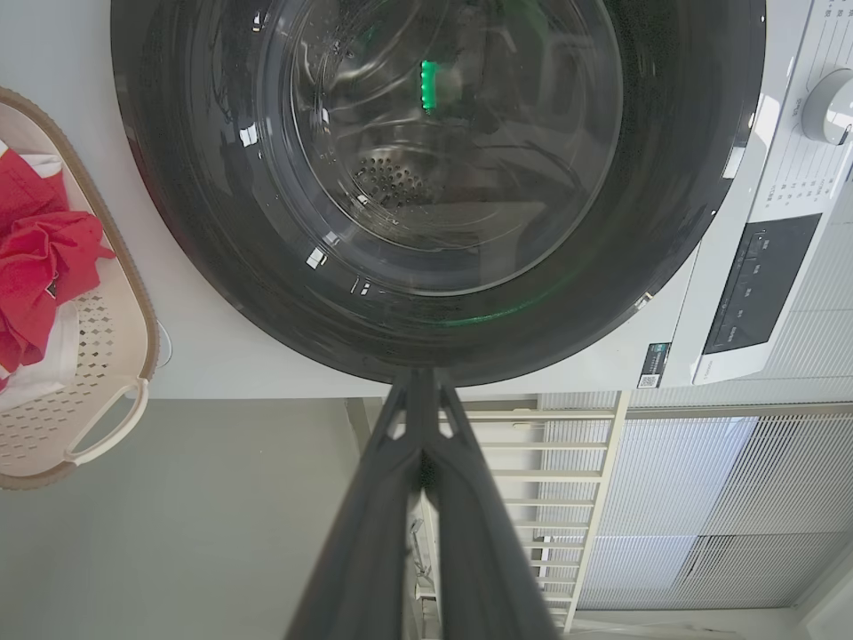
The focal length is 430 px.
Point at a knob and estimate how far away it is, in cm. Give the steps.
Pixel: (841, 108)
Endpoints: (832, 143), (850, 69)
Size in pixels = sqrt((850 - 832)^2 + (143 - 69)^2) = 76 px
Real size ≈ 5.6 cm
Distance = focal length * real size / size in pixels = 430 * 5.6 / 76 = 31.7 cm
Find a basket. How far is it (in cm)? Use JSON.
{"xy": [12, 447], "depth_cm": 38.1}
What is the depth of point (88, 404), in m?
0.445
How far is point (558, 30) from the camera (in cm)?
34.1
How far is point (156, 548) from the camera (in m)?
0.672
